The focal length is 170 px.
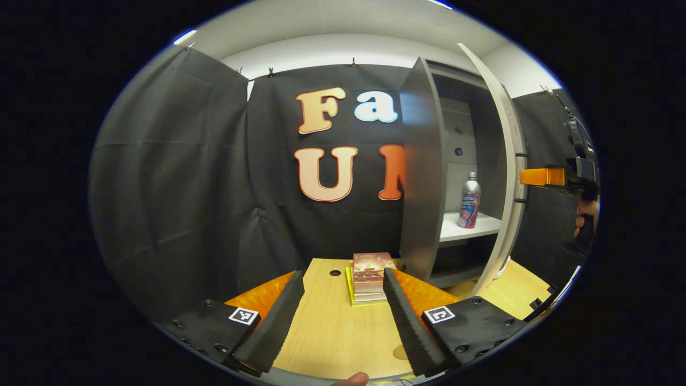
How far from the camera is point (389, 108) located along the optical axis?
80.3 cm

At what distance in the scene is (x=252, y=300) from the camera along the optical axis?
84mm

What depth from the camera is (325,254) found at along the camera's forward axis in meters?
0.940

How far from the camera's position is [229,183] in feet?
2.309

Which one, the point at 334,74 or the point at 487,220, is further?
the point at 334,74

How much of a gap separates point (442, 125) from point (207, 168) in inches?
34.17

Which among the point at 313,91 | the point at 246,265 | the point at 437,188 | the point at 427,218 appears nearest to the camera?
the point at 437,188

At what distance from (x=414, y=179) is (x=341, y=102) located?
633 mm

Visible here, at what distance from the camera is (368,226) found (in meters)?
0.879

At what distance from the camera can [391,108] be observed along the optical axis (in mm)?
802

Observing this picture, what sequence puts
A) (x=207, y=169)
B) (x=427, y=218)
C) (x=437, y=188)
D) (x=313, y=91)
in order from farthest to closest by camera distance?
(x=313, y=91) > (x=207, y=169) > (x=427, y=218) > (x=437, y=188)

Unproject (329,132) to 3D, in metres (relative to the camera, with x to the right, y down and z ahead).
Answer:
(-0.063, -0.385, 0.847)

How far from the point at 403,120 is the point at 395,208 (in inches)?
19.13

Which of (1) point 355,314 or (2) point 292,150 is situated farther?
(2) point 292,150

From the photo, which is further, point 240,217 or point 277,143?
point 277,143

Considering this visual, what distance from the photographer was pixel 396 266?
30.27 inches

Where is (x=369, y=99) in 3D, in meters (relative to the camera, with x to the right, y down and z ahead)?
(0.158, -0.616, 0.811)

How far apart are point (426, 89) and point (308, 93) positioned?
0.720m

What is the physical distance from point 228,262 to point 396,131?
1.131m

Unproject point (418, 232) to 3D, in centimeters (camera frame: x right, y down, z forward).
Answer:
(26.4, 14.1, 53.5)

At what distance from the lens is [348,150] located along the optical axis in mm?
842

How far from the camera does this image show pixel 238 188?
76.3cm

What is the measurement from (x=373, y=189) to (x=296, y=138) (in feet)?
1.695
